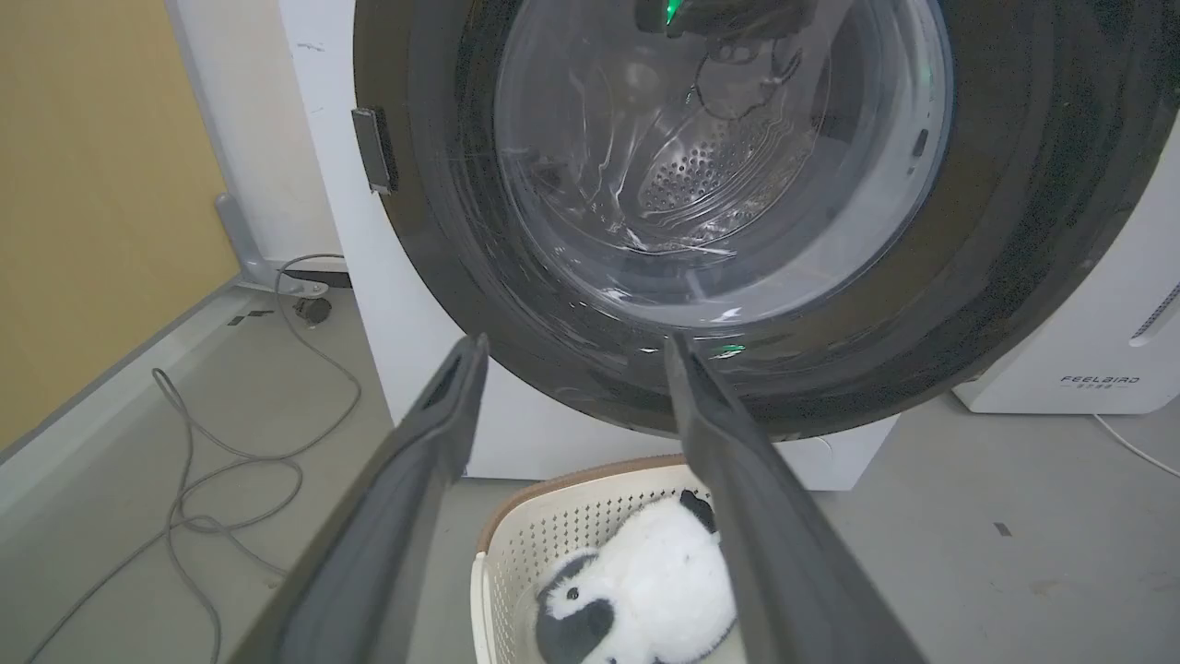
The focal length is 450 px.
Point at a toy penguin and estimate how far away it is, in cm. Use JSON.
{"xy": [637, 607], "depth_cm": 41.3}
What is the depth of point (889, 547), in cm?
57.3
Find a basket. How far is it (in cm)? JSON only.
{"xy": [563, 515], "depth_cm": 49.0}
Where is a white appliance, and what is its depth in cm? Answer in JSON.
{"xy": [1071, 358], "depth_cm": 66.7}
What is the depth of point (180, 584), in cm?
51.9
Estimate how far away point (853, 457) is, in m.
0.567
